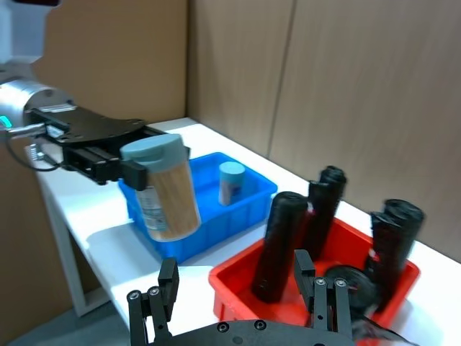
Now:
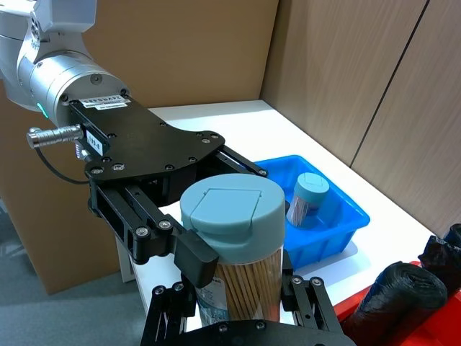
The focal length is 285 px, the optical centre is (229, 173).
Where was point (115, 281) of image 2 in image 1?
[70, 319]
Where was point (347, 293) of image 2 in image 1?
hidden
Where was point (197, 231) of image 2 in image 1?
[133, 160]
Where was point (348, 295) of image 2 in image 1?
hidden
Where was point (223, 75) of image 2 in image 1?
[149, 99]
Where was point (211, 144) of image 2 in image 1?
[138, 124]
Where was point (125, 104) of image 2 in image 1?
[73, 108]
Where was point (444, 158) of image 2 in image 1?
[327, 136]
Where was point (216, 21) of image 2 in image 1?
[135, 53]
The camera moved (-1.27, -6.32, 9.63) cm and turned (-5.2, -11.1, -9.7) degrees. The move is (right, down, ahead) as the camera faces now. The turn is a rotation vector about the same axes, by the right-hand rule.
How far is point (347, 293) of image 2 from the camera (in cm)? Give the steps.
In image 1: hidden, so can't triangulate
Estimated depth ≈ 38.5 cm
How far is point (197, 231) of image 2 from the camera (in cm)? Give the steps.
In image 1: (133, 160)
Lens distortion: small
Without the rotation = (133, 160) rotated by (5.2, 11.1, 9.7) degrees = (196, 124)
Parallax in y = 124 - 231 = -107 px
Pixels from centre = 124 - 173 = -49 px
Depth = (focal length · move down - pixels from centre · move ahead) / parallax = (285 · (-6.32) - (-49) · 9.63) / (-107) = (-1801.2 - (-471.87)) / (-107) = -1329.33 / (-107) = 12.4 cm
